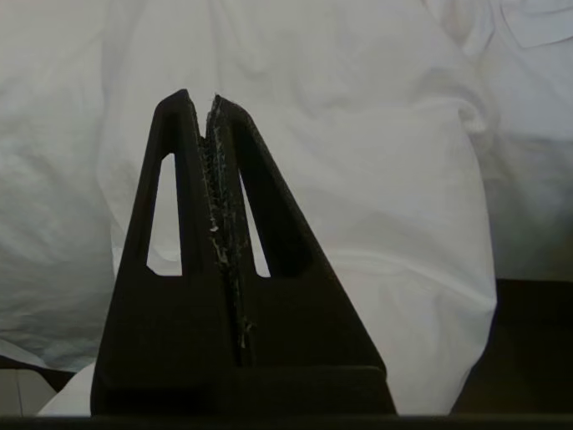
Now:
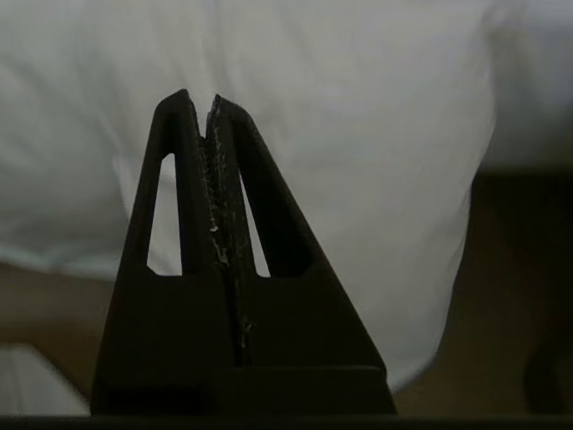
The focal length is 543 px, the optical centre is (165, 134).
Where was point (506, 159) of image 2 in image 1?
[506, 262]
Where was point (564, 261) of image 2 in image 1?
out of view
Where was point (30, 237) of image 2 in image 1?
[30, 332]
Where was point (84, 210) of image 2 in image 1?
[87, 304]
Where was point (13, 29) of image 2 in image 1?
[33, 125]
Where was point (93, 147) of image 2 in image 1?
[100, 239]
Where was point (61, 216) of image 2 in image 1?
[63, 310]
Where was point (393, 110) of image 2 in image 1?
[386, 209]
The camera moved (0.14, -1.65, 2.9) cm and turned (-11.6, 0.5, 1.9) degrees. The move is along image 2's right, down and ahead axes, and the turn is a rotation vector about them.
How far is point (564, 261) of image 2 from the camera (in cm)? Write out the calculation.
Same point in image 1: out of view, so can't triangulate
Depth: about 88.7 cm
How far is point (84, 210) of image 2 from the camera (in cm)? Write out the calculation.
Same point in image 1: (87, 304)
Lens distortion: small
Without the rotation = (87, 304) rotated by (11.6, -0.5, -1.9) degrees = (89, 192)
Parallax in y = 192 - 210 = -18 px
Pixels from centre = 192 - 134 = 58 px
Depth = (focal length * move down - pixels from centre * move ahead) / parallax = (543 * (-1.65) - 58 * 2.9) / (-18) = (-895.95 - 168.2) / (-18) = -1064.15 / (-18) = 59.1 cm
